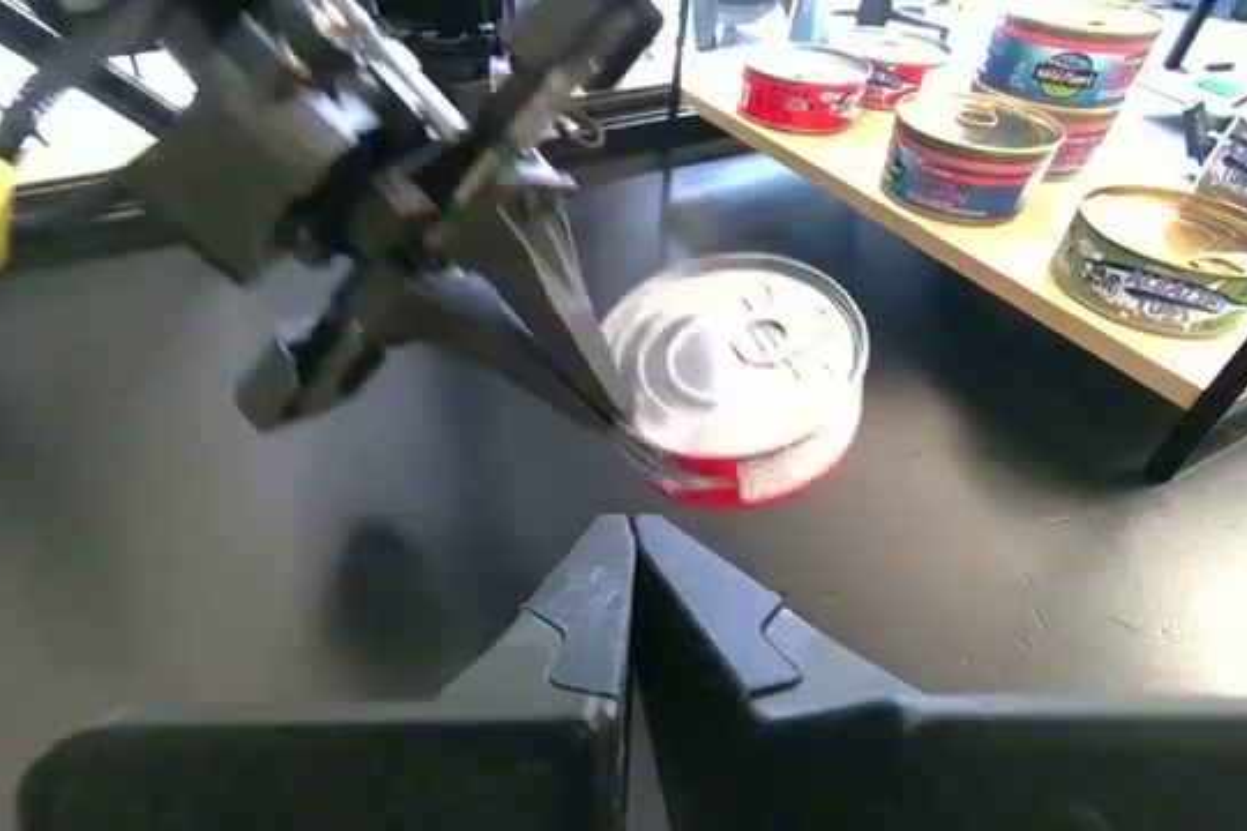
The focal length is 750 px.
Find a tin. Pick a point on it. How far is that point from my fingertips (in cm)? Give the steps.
Where the fingertips would meet: pixel (636, 545), depth ≈ 10.9 cm
Tin: pixel (975, 141), depth ≈ 40.1 cm
Ahead = object depth - fingertip depth = 40.1 - 10.9 = 29.2 cm
Right of the fingertips ≈ 21.2 cm
Down from the fingertips ≈ -16.8 cm
Distance = √(ahead² + right² + down²) = √(29.2² + 21.2² + (-16.8)²) = 39.8 cm
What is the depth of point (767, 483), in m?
0.217
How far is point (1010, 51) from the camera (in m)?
0.426
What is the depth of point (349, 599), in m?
0.270
